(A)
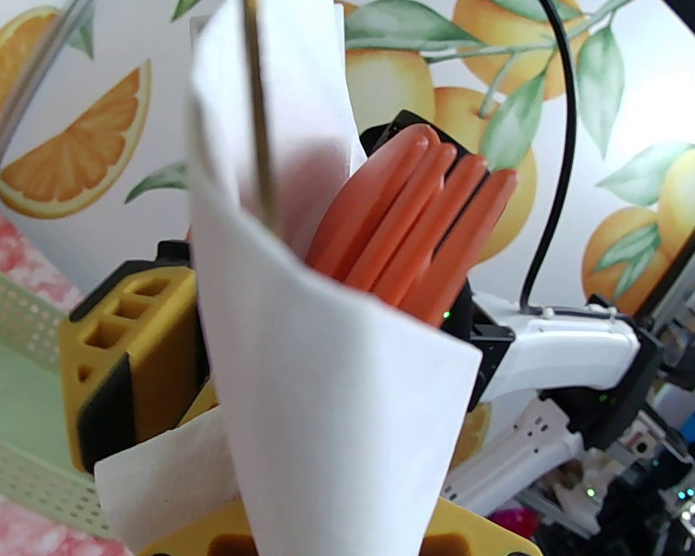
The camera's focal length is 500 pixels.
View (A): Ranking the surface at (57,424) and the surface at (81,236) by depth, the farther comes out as the surface at (81,236).
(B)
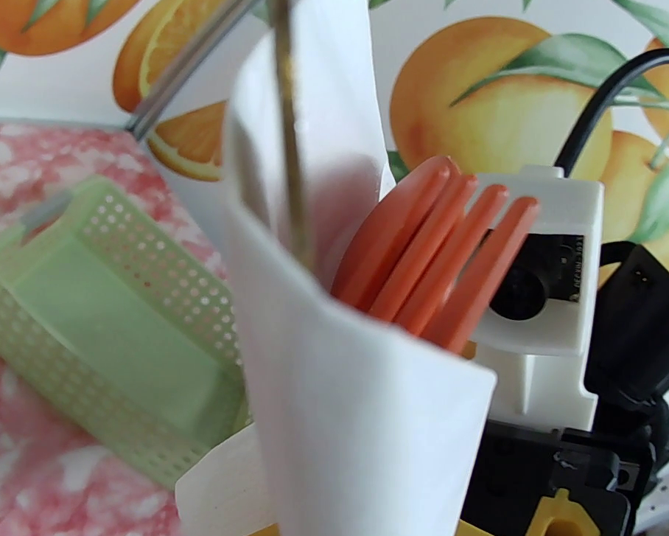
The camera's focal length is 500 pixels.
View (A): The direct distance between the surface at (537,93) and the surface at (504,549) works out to 693 millimeters.
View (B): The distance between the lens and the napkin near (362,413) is 37 millimeters.
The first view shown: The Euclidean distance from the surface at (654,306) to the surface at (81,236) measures 908 millimeters.
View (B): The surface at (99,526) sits 299 millimeters from the camera.
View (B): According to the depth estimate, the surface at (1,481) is 260 millimeters from the camera.
